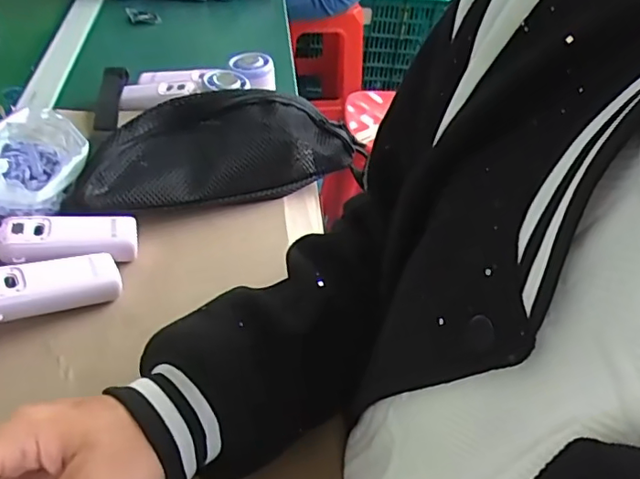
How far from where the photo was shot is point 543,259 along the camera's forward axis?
203 mm

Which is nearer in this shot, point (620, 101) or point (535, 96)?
point (620, 101)

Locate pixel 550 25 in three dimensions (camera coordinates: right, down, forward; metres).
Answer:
(0.096, -0.089, 0.235)

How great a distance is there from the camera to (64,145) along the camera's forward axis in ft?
1.762

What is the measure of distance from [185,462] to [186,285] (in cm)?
19.9

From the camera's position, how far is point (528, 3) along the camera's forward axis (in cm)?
24.2

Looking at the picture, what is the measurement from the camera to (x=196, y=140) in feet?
1.832

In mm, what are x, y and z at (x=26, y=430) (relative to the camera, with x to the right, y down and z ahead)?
(-139, 90, 268)

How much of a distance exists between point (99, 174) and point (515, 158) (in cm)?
38.3

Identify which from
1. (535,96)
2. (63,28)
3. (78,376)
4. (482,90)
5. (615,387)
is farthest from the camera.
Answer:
(63,28)

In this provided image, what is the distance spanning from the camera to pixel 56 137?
537 millimetres

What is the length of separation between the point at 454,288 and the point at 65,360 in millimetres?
308

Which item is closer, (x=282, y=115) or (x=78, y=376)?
(x=78, y=376)

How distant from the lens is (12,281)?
0.417 m

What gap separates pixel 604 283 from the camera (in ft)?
0.615

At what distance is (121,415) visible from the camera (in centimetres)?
28.7

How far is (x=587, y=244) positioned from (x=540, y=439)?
0.070 metres

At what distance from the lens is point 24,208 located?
0.474 meters

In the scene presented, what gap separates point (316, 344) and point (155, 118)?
30.3cm

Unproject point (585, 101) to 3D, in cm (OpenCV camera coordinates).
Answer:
(10.4, -5.4, 22.1)

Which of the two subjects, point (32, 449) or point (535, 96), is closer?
point (535, 96)

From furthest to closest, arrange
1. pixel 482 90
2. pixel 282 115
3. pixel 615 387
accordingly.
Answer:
pixel 282 115 → pixel 482 90 → pixel 615 387
